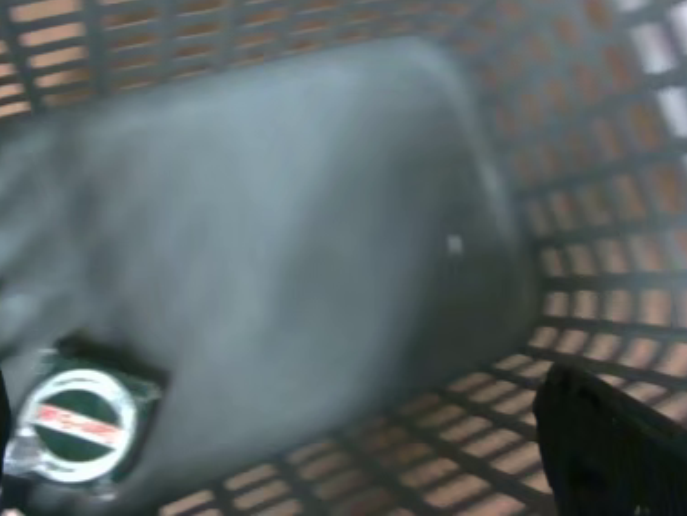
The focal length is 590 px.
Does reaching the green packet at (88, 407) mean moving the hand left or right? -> left
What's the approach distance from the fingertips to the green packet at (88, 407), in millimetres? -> 153
